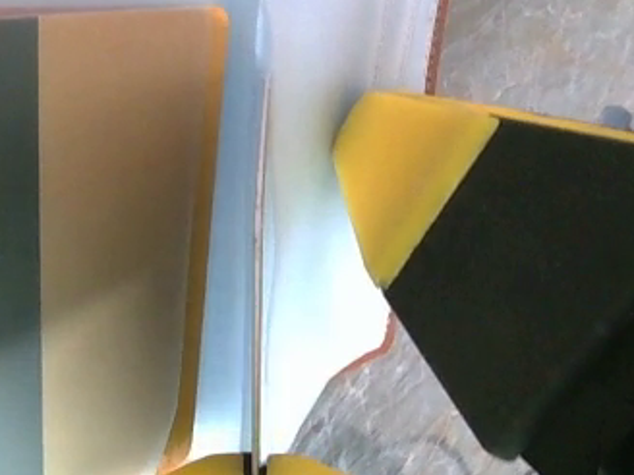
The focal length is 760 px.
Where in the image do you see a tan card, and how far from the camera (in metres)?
(103,234), 0.107 metres

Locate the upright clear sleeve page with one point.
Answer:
[259, 194]

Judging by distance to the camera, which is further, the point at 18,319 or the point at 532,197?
the point at 532,197

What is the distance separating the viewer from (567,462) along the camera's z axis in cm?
13.0

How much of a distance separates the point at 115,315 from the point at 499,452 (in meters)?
0.067

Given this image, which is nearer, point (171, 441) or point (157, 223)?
point (157, 223)

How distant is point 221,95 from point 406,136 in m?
0.035

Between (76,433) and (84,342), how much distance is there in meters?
0.016

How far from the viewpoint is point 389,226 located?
0.436 ft

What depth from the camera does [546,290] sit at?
12.3 cm

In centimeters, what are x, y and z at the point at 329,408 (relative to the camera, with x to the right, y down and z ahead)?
(0.3, 4.8, 21.8)

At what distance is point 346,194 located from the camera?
145 mm

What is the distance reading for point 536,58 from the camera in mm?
262

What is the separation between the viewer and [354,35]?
0.488 ft

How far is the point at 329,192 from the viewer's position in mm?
157

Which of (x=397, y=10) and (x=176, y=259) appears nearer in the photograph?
(x=176, y=259)

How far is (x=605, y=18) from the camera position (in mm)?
313

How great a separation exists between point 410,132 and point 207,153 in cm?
3.7

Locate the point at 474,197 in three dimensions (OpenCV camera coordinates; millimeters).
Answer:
(25, -7, 126)
